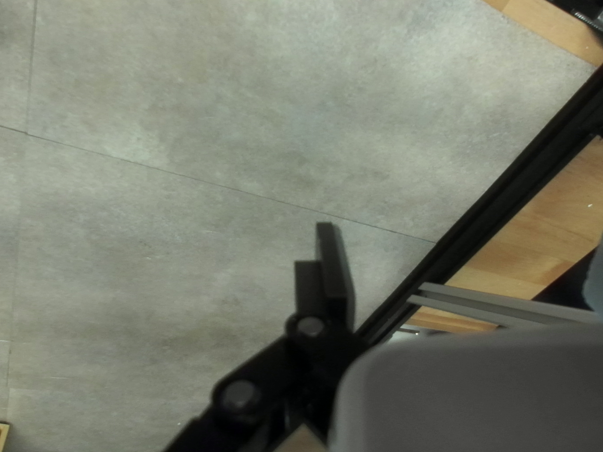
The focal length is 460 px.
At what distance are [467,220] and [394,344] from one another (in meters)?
0.293

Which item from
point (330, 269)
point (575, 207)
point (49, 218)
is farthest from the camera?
point (575, 207)

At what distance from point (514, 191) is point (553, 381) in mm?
279

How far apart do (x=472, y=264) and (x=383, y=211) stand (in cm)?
12.0

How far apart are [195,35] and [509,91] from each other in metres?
0.187

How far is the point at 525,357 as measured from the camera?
7.7 centimetres

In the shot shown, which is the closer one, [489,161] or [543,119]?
[543,119]

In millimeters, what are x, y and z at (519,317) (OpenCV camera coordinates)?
(141, 59, 297)

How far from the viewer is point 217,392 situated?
97 mm

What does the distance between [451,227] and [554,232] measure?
9.8cm

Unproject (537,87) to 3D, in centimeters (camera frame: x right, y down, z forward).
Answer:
(14.4, -8.5, 28.1)

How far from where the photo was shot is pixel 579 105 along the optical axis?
0.285 meters

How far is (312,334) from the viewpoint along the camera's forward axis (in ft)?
0.345

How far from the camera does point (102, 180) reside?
0.957 ft

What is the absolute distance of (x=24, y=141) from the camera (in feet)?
0.874

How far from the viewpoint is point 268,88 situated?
0.859ft

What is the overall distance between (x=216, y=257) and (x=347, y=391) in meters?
0.288

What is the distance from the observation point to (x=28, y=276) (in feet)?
1.136

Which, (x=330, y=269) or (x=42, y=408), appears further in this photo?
(x=42, y=408)

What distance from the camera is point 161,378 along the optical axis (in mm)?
473

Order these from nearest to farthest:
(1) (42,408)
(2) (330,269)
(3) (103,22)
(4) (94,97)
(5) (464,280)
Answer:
(2) (330,269) < (3) (103,22) < (4) (94,97) < (5) (464,280) < (1) (42,408)

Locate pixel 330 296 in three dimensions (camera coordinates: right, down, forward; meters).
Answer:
(0.007, 0.017, 0.113)

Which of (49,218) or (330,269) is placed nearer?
(330,269)
